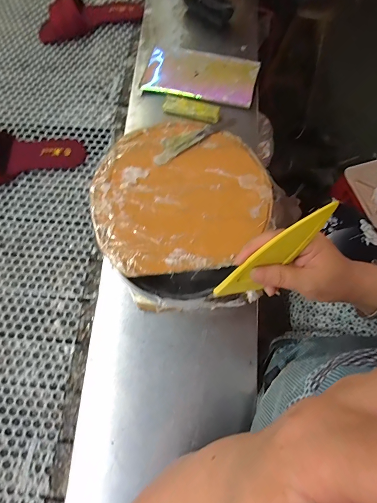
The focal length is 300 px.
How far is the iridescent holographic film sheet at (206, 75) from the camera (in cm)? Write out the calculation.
Edge pixels: (145, 68), (255, 85)
Actual size ≈ 20.9 cm
Size in the image = √((255 − 145)² + (85 − 68)²) = 111 px
Distance = focal length × actual size / size in the image = 300 × 20.9 / 111 = 56.5 cm
